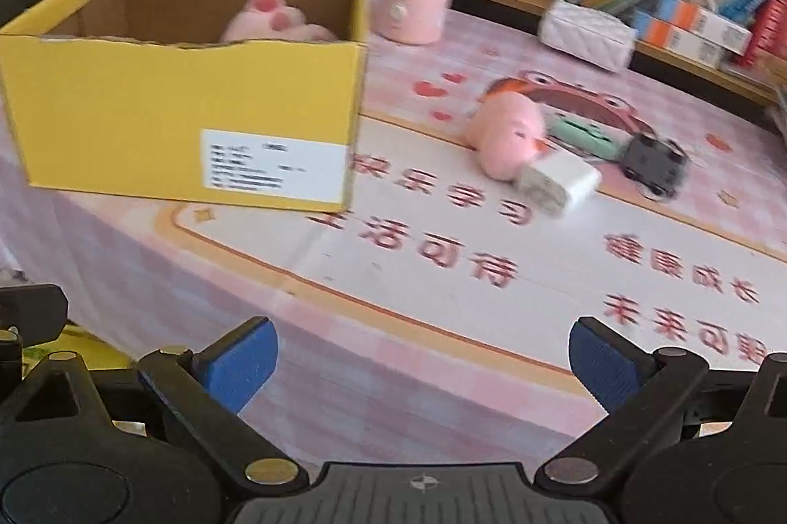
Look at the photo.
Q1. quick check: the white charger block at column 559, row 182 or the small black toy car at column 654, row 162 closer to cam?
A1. the white charger block

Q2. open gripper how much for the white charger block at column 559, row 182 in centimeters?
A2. 4.7 cm

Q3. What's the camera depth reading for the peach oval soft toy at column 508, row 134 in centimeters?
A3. 36.8 cm

